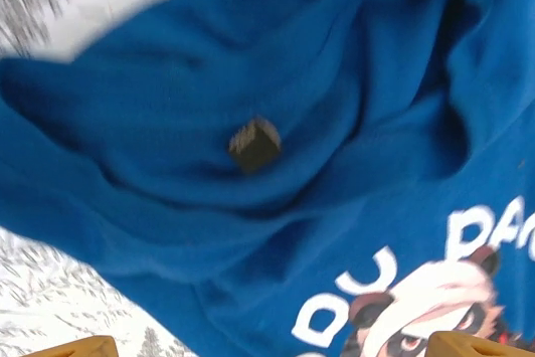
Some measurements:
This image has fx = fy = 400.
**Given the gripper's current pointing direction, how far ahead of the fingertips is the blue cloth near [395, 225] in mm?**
90 mm or so.

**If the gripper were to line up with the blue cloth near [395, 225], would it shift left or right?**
From what I can see, right.

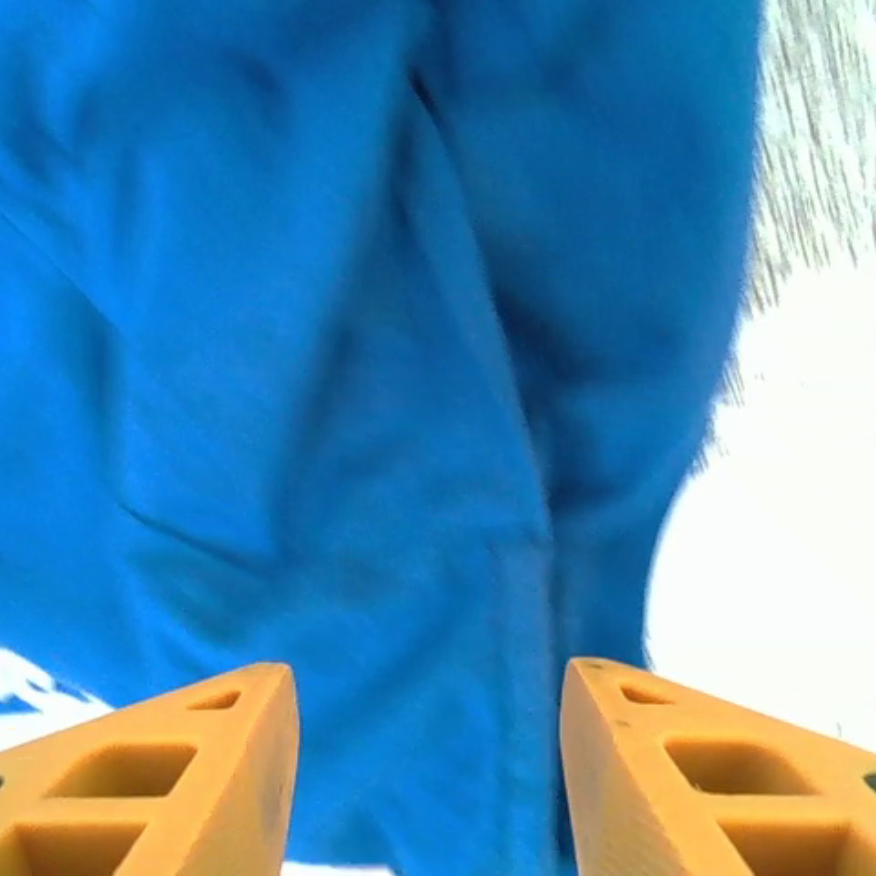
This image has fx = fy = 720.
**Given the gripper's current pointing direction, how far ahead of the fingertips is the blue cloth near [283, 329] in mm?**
89 mm or so.

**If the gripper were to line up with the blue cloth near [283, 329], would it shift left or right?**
From what I can see, left.

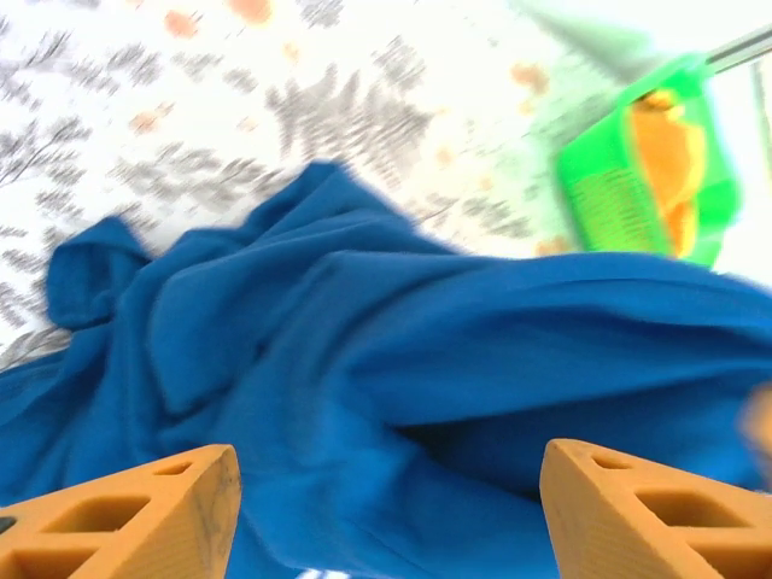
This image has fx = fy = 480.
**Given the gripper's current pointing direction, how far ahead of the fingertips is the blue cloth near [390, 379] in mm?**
68 mm or so.

